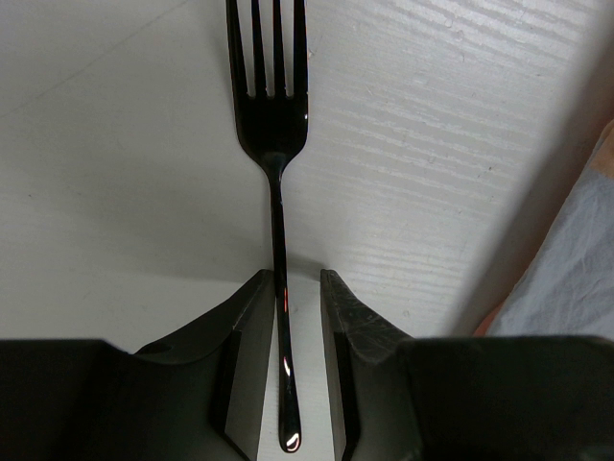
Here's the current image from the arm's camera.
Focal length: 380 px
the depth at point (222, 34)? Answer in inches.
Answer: Approx. 4.4 inches.
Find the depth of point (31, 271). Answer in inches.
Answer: Approx. 5.6 inches.
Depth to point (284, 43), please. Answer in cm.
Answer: Approx. 11.5 centimeters.
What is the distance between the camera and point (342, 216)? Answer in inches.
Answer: Approx. 5.5 inches.
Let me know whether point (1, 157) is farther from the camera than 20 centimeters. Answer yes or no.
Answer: No.
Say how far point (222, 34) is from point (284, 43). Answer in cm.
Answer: Approx. 1.9 centimeters.
